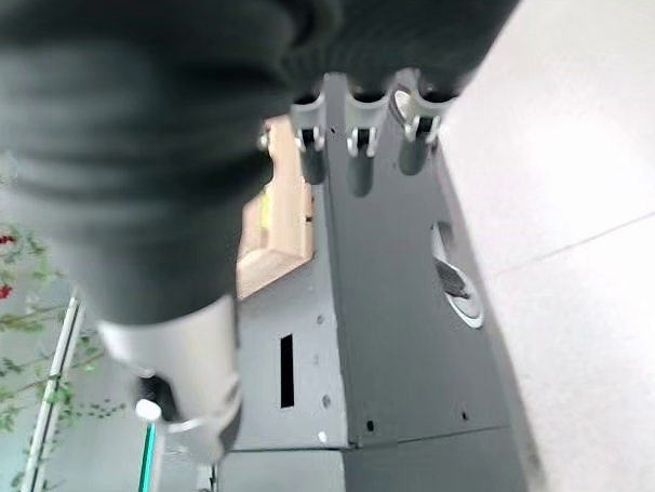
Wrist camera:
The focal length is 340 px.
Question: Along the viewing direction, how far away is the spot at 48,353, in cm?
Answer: roughly 97.5 centimeters

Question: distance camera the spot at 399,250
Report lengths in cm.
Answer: roughly 54.0 centimeters

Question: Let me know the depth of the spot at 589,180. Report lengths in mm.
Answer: roughly 582 millimeters

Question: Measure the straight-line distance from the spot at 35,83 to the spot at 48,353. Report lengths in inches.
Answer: roughly 50.0 inches

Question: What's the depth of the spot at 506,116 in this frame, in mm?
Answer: roughly 728 millimeters

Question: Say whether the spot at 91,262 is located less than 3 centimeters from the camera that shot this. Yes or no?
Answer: no

